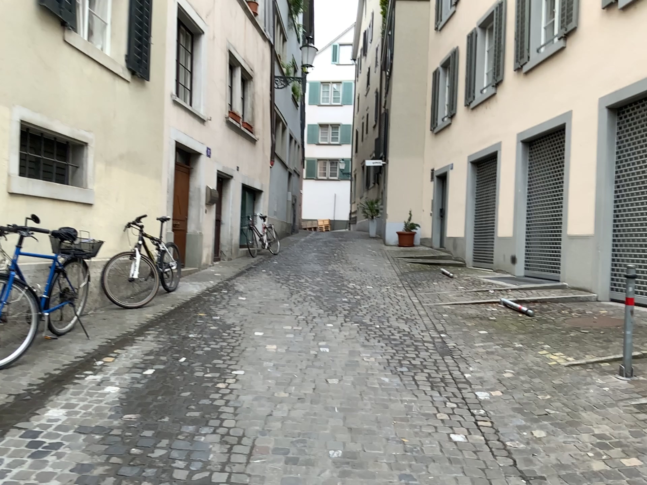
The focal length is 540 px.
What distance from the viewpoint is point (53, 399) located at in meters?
3.46

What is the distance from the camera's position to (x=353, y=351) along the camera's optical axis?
489 centimetres

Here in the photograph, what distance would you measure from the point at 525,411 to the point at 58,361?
3.45m

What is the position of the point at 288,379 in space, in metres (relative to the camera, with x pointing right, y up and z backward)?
(-0.23, -1.02, -4.05)

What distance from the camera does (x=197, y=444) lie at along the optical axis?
2.93 meters

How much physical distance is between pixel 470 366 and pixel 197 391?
2.24 m

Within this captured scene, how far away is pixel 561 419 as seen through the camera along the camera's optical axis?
340 cm

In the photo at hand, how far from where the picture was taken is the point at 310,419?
333cm

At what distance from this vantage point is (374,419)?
11.1 feet

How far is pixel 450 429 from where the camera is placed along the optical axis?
326cm

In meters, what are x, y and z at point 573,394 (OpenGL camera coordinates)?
(1.80, -1.07, -3.79)

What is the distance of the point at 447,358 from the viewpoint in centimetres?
470

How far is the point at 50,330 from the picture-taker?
491 cm

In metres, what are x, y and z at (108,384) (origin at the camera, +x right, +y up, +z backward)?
(-1.47, -0.99, -3.78)
